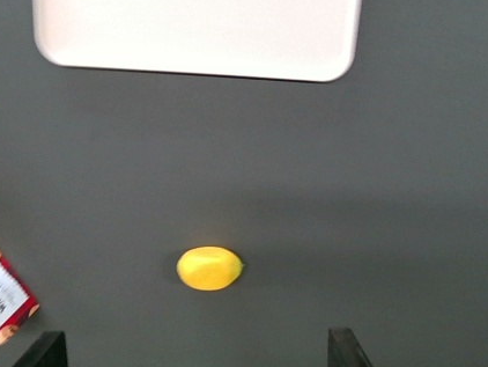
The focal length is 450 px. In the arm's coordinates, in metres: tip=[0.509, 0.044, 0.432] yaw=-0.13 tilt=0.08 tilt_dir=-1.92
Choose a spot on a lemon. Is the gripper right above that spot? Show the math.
Lemon: at (211, 268)
Where the gripper would land: (221, 148)
Error right in the image: about -0.016 m
Error up in the image: about -0.150 m
Image right, in the arm's axes = (cos(yaw), sin(yaw)) = (cos(-0.13), sin(-0.13)) = (0.992, -0.130)
Image up, in the arm's axes = (-sin(yaw), cos(yaw)) = (0.130, 0.992)
Move = error right * image right + error up * image up = -0.016 * (0.992, -0.130) + (-0.150) * (0.130, 0.992) = (-0.035, -0.147) m
Goal = tip + move = (0.509, 0.044) + (-0.035, -0.147) = (0.474, -0.103) m
Distance to move = sqrt((-0.035)^2 + (-0.147)^2) = 0.151 m
Lined up (within 0.02 m)? 0.151 >= 0.02, so no
